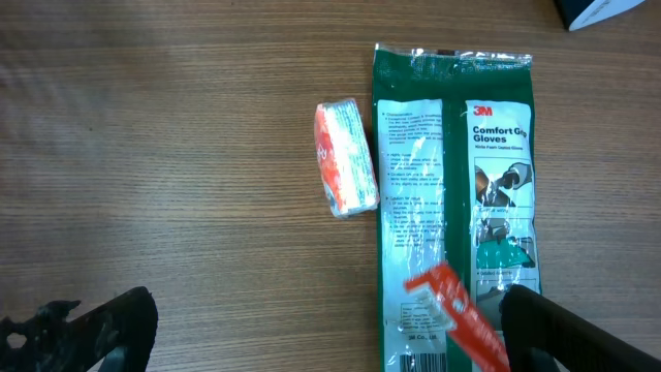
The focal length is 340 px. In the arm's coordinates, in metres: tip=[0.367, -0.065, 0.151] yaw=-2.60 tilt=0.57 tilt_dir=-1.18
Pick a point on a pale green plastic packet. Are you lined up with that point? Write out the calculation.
Pale green plastic packet: at (452, 107)
Spot straight below the gripper: (309, 254)
Gap right in the picture ≈ 0.112 m
Gap up in the picture ≈ 0.116 m
Picture right, in the arm's axes = (cos(yaw), sin(yaw)) = (cos(-2.60), sin(-2.60)) = (-0.857, -0.516)
Picture up, in the arm's axes = (-sin(yaw), cos(yaw)) = (0.516, -0.857)
Move = gap right × picture right + gap up × picture up = 0.112 × (-0.857, -0.516) + 0.116 × (0.516, -0.857) = (-0.036, -0.157) m
New position = tip + move = (0.367, -0.065) + (-0.036, -0.157) = (0.331, -0.222) m
Length of the move = √((-0.036)² + (-0.157)²) = 0.161 m
Lined up (within 0.02 m)? 0.161 ≥ 0.02, so no
